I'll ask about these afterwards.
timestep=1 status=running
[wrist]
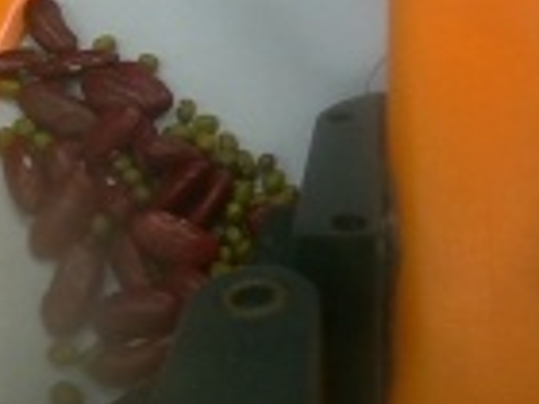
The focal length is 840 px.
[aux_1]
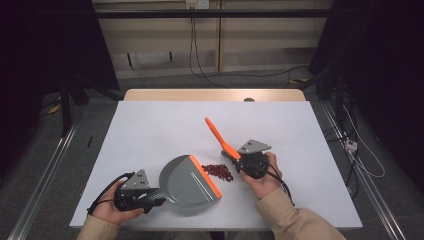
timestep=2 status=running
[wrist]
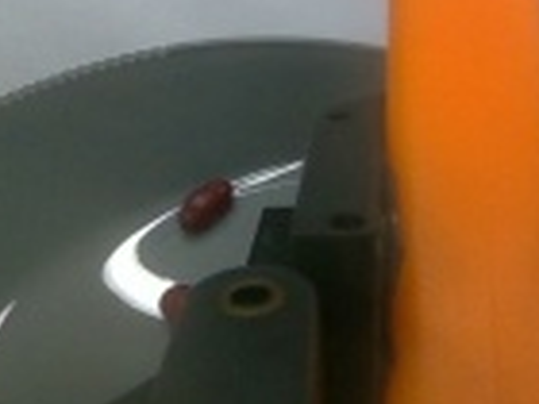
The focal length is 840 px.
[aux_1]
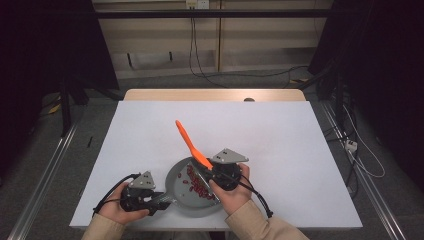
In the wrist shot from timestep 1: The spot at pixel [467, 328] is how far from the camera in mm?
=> 81
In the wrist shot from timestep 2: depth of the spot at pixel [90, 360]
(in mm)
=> 189
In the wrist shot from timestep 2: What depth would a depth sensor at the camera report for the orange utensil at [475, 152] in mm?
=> 92
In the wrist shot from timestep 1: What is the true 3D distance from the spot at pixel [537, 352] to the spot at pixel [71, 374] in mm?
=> 93
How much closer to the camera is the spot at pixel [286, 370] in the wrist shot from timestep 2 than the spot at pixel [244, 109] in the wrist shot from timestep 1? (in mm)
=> 109
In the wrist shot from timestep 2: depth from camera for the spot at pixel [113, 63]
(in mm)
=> 191
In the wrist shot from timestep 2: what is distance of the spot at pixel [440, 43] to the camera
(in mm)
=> 109
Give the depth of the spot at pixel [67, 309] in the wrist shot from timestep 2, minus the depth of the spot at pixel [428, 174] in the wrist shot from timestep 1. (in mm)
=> 108
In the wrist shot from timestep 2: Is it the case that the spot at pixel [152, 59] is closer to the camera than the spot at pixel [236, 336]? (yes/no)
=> no
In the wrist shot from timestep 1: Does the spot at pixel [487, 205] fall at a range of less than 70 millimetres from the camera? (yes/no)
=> no
